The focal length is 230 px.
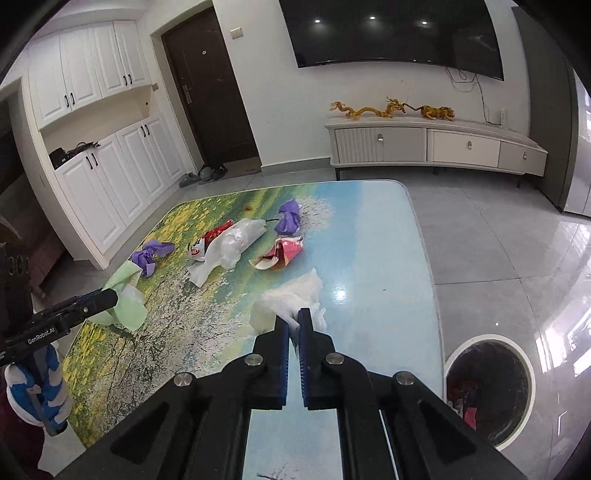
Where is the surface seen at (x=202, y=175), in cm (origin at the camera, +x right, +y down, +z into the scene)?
(-93.4, -85.8, 214.5)

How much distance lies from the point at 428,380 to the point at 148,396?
29.1 cm

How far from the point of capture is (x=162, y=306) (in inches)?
11.50

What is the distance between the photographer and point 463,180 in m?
1.19

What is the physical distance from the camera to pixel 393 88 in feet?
3.63

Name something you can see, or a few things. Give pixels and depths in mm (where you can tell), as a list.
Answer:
- bench [387,240]: 287 mm
- white bag [291,295]

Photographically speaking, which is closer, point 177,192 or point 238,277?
point 238,277

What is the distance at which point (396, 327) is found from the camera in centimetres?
19.8

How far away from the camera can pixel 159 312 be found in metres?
0.28

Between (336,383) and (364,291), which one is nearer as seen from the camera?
(336,383)

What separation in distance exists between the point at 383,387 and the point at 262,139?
185.4 cm

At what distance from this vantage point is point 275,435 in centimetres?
14.7

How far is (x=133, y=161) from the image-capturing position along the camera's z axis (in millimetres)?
1618

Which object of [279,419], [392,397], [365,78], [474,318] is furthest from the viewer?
[365,78]

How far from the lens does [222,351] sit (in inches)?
8.71

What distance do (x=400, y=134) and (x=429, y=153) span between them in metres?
0.23

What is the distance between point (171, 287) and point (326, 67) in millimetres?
1595

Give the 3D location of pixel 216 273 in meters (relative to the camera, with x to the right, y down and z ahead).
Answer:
(-0.110, 0.023, 0.320)
